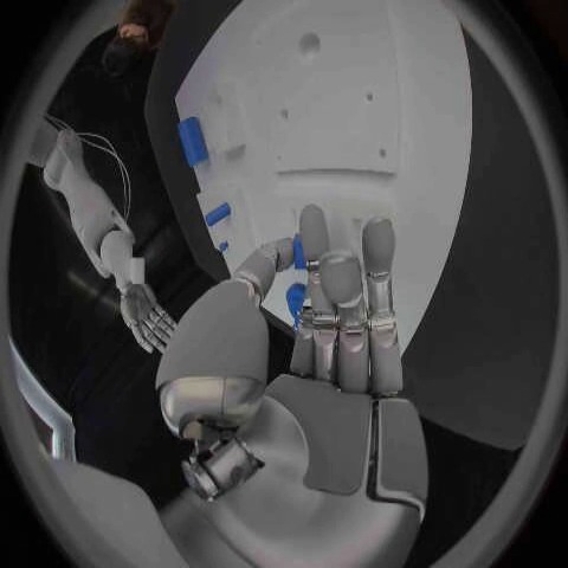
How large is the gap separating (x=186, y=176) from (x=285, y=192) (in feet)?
1.022

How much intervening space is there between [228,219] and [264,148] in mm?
123

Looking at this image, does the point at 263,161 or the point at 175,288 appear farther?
the point at 175,288

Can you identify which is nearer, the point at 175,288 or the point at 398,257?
the point at 398,257

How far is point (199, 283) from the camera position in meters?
1.113

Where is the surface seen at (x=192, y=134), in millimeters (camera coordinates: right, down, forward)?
(-140, -178, 173)

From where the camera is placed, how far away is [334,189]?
0.403 ft

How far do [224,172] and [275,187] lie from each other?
0.102 meters

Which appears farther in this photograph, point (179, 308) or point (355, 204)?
point (179, 308)

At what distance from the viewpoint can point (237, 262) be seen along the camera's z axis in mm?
306

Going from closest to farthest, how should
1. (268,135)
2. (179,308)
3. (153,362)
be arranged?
(268,135), (153,362), (179,308)

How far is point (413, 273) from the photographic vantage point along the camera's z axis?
11.2 cm

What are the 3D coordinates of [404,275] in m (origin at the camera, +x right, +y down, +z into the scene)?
(0.104, -0.006, 0.119)

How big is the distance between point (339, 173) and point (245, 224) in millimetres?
148

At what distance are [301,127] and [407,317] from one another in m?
0.174

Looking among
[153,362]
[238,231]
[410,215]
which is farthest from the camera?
[153,362]

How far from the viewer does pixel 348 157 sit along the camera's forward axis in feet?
0.320

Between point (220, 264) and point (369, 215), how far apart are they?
0.398m

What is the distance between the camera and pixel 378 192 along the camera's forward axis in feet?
0.338

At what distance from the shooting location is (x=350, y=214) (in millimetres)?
121

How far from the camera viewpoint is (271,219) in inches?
7.56

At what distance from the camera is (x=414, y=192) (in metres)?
0.084

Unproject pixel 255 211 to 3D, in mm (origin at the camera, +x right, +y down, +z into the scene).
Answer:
(-43, -79, 206)
